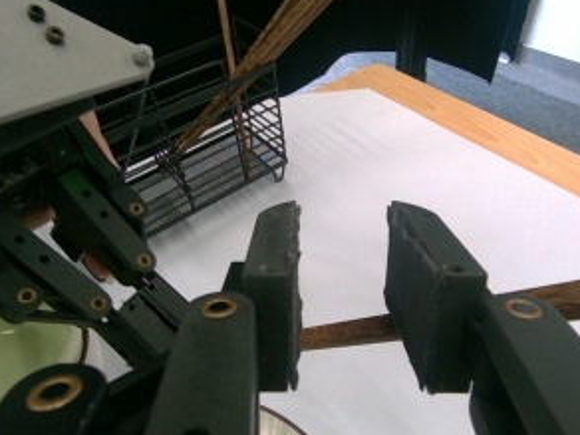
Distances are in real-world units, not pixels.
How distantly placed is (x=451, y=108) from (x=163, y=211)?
0.361 meters

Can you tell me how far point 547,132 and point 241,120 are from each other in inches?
55.26

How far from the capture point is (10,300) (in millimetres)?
139

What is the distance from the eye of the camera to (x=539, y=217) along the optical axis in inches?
14.24

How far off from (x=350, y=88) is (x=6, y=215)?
0.504 metres

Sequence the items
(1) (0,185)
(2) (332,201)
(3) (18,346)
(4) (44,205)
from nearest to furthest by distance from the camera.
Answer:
(1) (0,185)
(4) (44,205)
(3) (18,346)
(2) (332,201)

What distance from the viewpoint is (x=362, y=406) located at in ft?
0.898

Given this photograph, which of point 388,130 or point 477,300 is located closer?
point 477,300

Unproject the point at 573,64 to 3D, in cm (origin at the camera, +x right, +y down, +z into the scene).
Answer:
(107.1, -57.8, 157.4)

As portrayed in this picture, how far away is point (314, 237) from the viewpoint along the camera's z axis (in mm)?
380

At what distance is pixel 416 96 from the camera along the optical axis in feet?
1.806

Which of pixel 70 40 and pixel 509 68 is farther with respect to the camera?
pixel 509 68

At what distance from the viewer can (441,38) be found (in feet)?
4.747

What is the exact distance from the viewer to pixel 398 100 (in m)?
0.547

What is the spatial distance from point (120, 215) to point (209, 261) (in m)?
0.207

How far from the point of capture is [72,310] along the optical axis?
15.3cm

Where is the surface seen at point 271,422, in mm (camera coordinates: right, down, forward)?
(-10, 113, 239)
